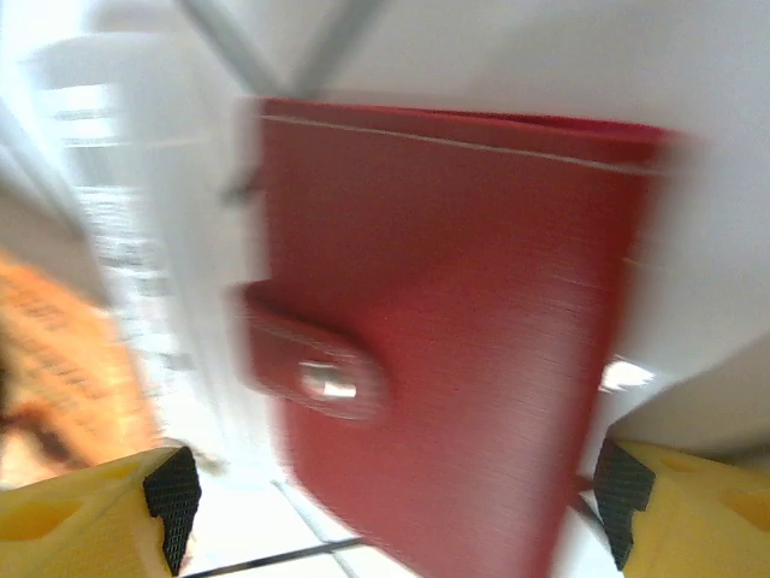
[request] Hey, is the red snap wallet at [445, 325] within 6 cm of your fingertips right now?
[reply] yes
